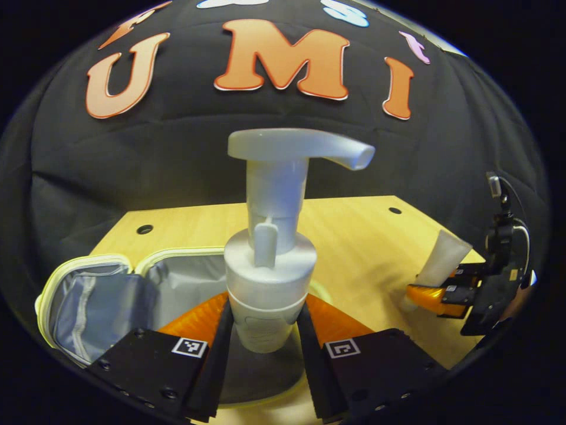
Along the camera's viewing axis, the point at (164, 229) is 445 millimeters out.
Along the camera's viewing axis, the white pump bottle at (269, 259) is 83 millimeters out.
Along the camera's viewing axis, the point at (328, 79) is 406 millimeters out.
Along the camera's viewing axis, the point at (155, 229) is 438 millimeters out.
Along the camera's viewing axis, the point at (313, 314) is 103 millimeters out.
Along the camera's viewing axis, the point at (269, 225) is 77 millimeters out.
